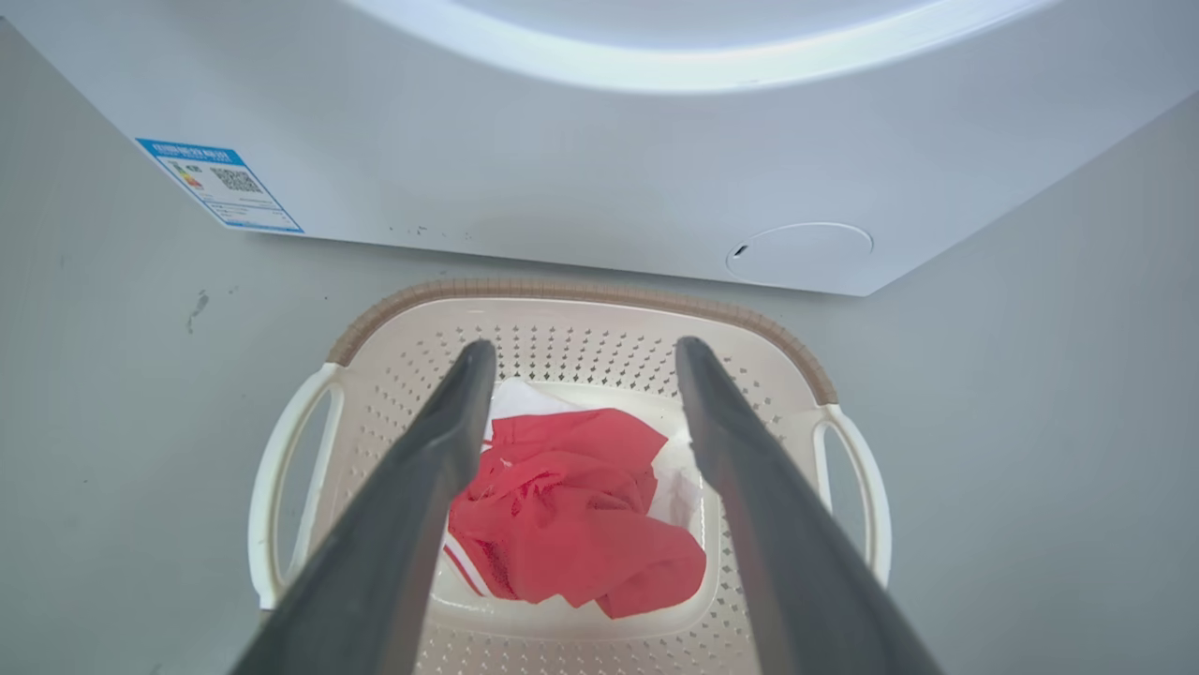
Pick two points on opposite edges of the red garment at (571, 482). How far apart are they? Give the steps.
Actual size ~ 13.4 cm
Edges: (566, 413), (582, 604)
Apparent size = sqrt((582 - 566)**2 + (604 - 413)**2) = 192 px
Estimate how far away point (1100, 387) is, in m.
0.483
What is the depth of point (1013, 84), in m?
0.217
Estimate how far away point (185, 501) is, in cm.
35.4
